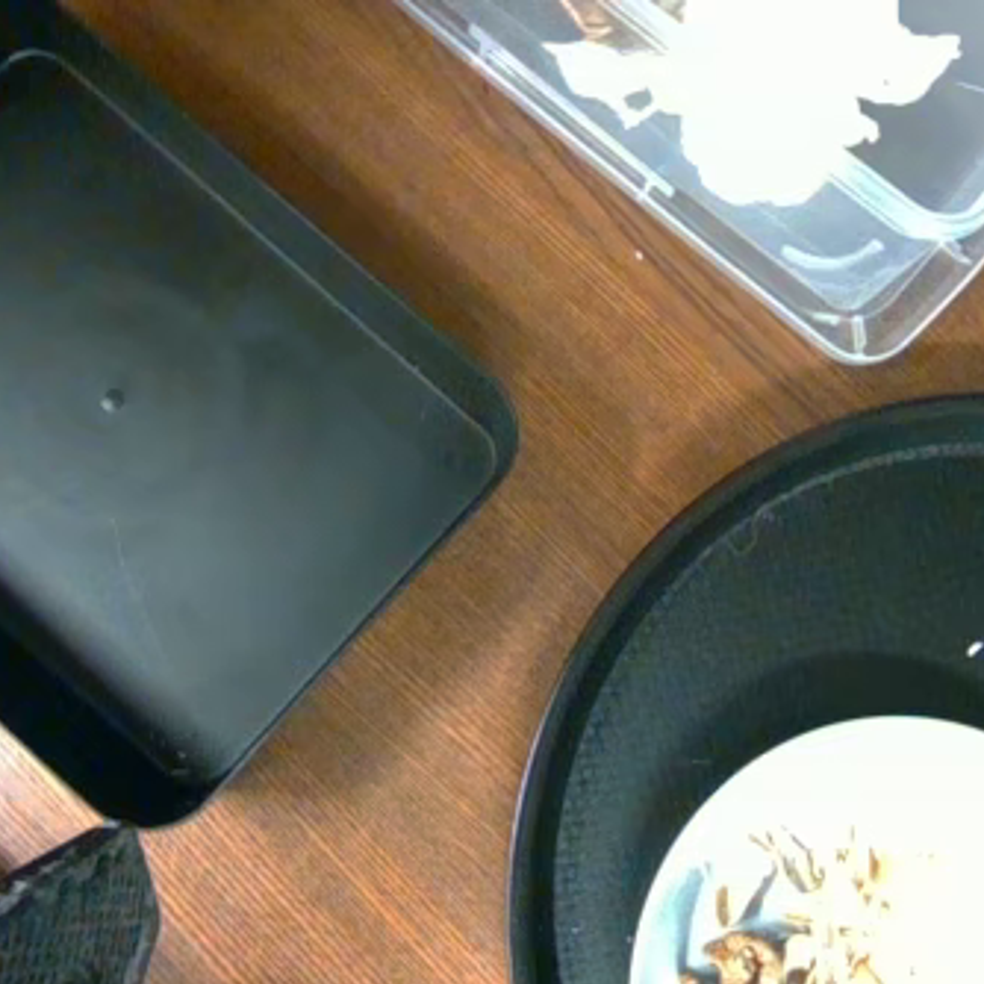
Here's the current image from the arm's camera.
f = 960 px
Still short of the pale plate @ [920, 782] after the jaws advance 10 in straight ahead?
Nope
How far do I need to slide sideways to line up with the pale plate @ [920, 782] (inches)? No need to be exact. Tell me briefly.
Should be 4 in to the right.
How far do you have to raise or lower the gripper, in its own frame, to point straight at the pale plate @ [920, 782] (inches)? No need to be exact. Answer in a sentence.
It's 6 in down.
